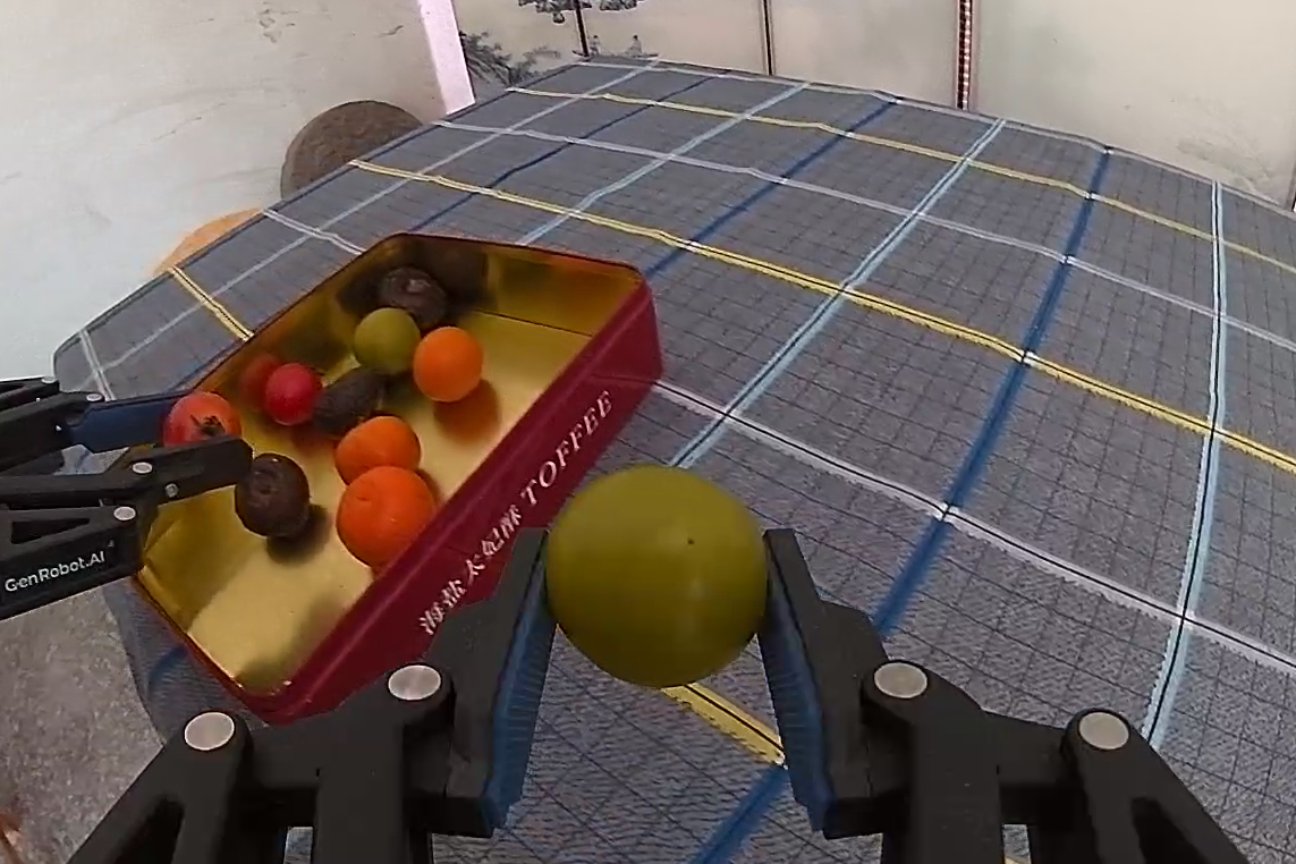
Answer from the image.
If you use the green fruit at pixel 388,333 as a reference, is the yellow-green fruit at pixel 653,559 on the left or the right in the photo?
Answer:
right
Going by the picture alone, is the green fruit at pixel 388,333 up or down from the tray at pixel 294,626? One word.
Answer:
up
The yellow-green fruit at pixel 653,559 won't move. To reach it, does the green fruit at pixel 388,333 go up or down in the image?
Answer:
down
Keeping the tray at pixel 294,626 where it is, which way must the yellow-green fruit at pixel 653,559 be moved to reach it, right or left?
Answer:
left
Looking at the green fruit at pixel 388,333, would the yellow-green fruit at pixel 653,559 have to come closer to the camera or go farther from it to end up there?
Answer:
farther
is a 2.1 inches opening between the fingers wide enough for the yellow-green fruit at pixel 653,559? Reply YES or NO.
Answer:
YES
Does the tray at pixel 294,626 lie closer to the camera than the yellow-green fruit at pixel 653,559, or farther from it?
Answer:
farther
